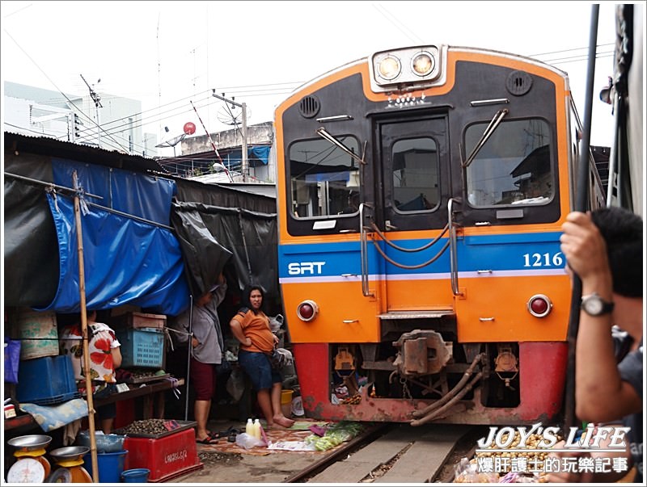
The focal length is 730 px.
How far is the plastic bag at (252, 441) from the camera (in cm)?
724.2
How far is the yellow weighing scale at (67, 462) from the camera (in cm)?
545.7
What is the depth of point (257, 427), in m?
7.312
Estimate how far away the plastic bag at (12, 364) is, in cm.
542.6
